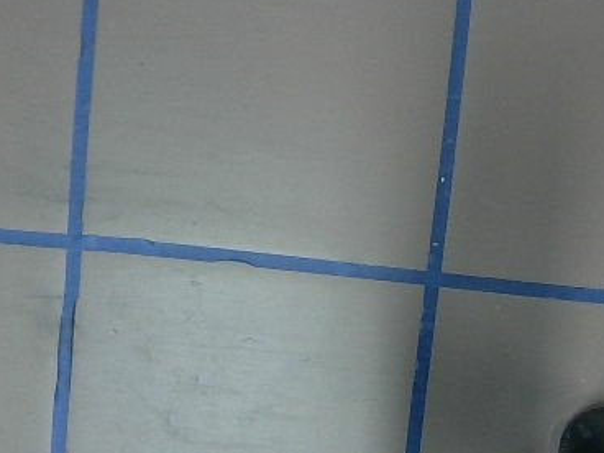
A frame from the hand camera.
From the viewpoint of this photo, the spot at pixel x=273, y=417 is 52.2 cm away.
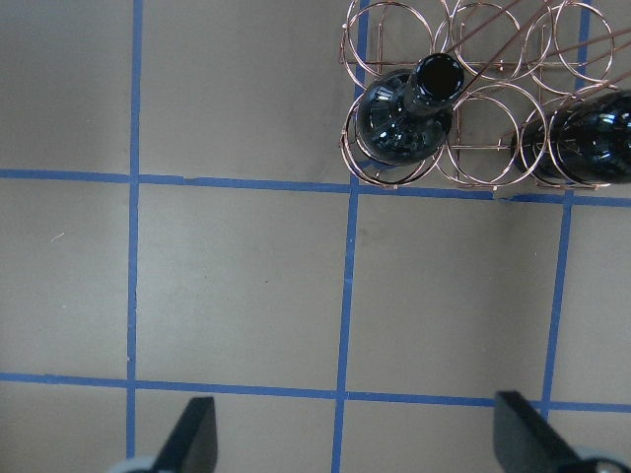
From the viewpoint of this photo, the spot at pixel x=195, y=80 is 49.4 cm away.
